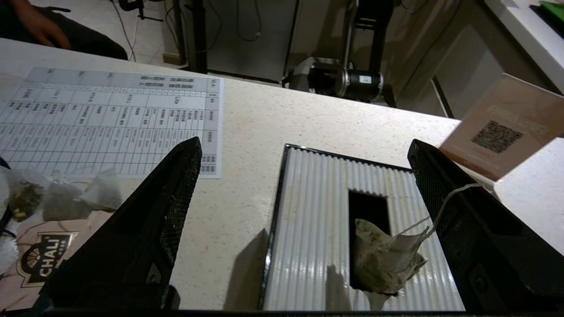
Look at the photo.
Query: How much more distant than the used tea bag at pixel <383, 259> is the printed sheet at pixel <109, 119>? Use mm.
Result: 246 mm.
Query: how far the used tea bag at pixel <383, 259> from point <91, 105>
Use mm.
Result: 447 mm.
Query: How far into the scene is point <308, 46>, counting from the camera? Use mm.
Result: 1790 mm.
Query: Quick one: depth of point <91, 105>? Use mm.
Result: 419 mm.
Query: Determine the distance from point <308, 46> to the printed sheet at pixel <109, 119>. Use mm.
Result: 1588 mm.
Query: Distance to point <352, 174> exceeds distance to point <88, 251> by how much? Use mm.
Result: 148 mm.
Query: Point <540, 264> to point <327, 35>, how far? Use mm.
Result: 1850 mm.
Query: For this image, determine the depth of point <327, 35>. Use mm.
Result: 1728 mm.
